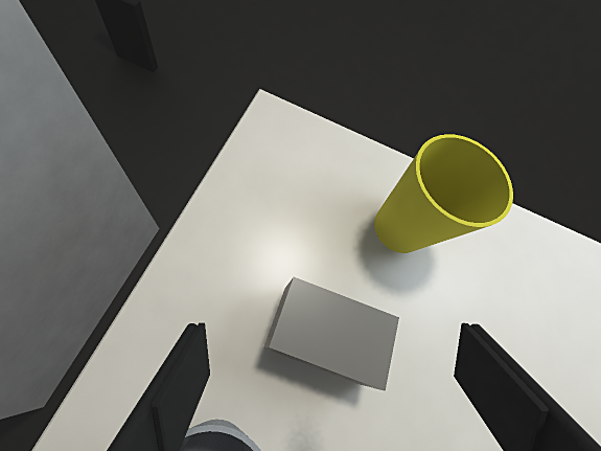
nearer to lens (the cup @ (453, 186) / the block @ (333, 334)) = The block
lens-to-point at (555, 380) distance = 29.7 centimeters
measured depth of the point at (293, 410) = 24.2 centimeters
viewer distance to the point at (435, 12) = 199.9 centimeters
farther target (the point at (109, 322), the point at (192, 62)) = The point at (192, 62)
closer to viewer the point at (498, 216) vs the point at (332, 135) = The point at (498, 216)
